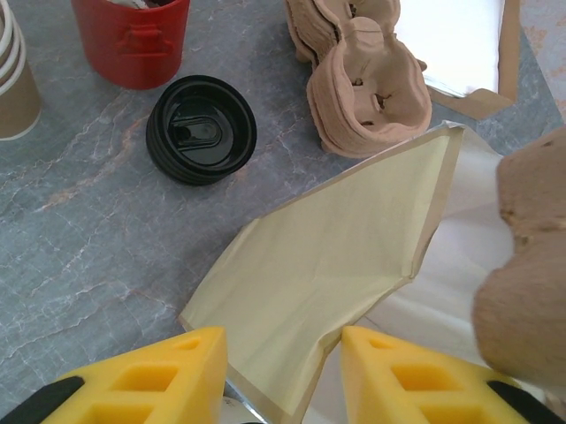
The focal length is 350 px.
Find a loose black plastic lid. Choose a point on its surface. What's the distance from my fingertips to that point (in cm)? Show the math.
Where the fingertips would meet: pixel (283, 341), depth ≈ 9.4 cm
Loose black plastic lid: pixel (202, 130), depth ≈ 31.1 cm
Ahead = object depth - fingertip depth = 31.1 - 9.4 = 21.7 cm
Right of the fingertips ≈ -7.0 cm
Down from the fingertips ≈ -10.9 cm
Total distance = √(ahead² + right² + down²) = √(21.7² + (-7.0)² + (-10.9)²) = 25.3 cm
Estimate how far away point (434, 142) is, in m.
0.121
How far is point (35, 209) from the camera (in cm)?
29.4
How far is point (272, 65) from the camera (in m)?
0.398
